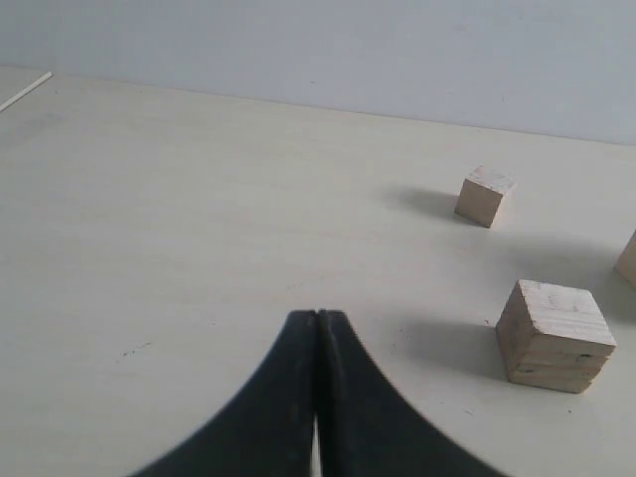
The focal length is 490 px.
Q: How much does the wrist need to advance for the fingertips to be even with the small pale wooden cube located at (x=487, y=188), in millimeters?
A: 338
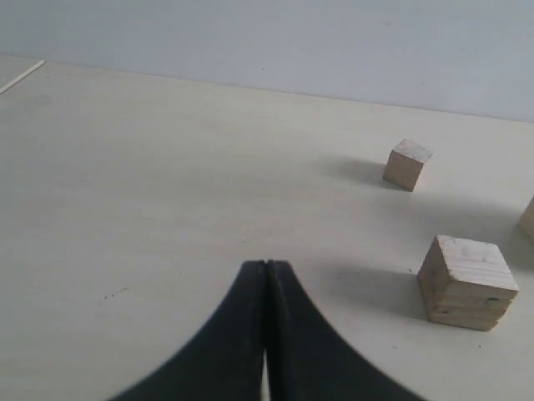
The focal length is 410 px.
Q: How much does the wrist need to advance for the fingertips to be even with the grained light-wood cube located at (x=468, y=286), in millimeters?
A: 156
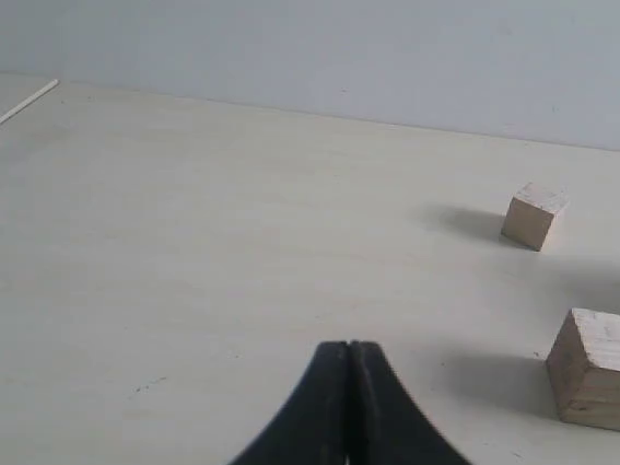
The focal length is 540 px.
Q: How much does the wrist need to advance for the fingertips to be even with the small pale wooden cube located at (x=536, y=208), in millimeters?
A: 339
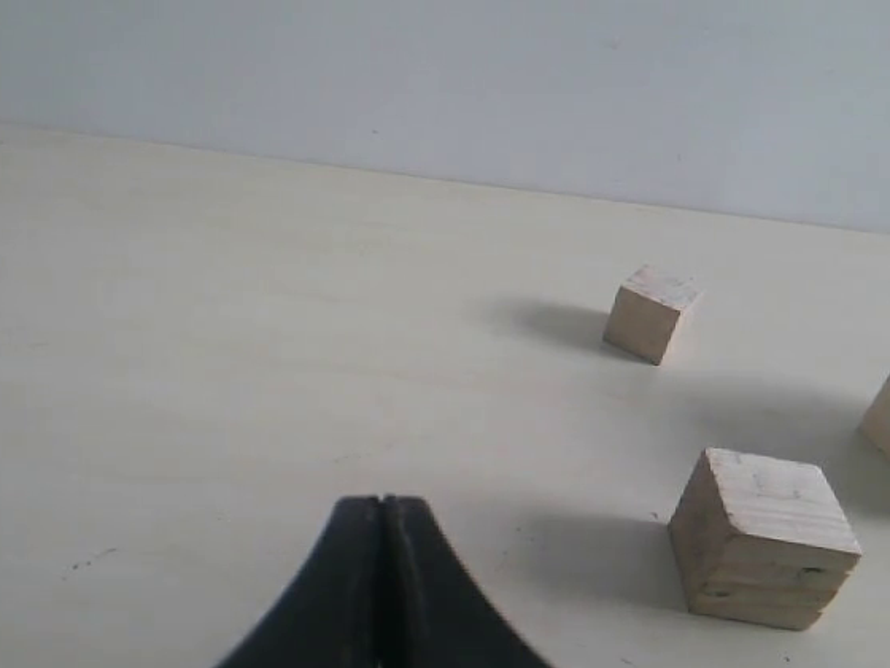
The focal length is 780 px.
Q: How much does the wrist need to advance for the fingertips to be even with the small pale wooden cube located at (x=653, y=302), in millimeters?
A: 338
